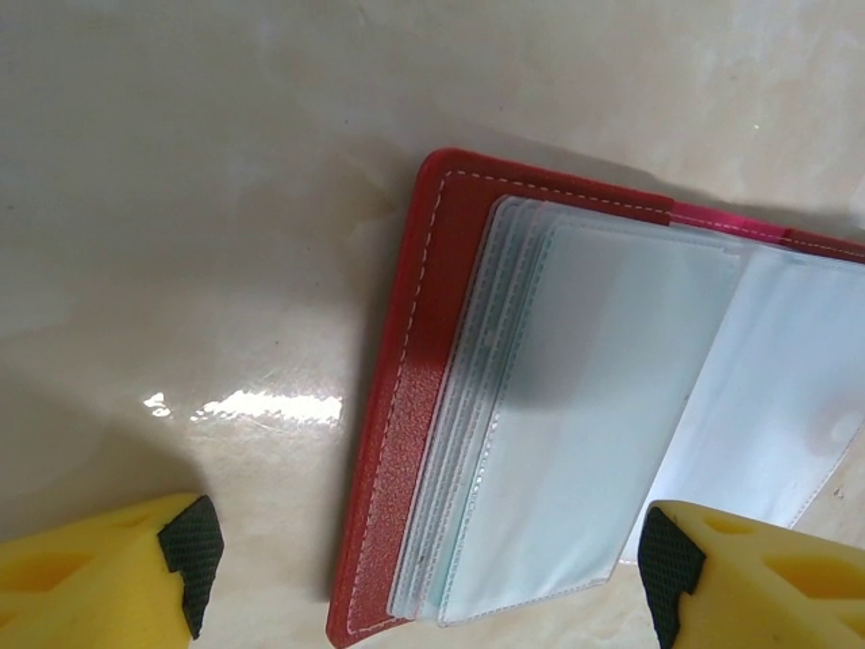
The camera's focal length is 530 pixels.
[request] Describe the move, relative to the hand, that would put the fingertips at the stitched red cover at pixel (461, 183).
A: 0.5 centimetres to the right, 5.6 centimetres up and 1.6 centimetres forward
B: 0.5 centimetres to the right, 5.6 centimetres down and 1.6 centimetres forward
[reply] A: 0.5 centimetres to the right, 5.6 centimetres up and 1.6 centimetres forward
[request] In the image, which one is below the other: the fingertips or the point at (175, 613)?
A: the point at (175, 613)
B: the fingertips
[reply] A: the point at (175, 613)
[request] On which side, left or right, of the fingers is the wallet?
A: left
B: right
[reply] B: right
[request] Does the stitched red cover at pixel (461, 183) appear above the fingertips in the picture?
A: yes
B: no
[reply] A: yes
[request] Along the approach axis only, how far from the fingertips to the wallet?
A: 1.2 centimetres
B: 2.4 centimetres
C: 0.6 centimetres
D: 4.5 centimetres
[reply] B: 2.4 centimetres
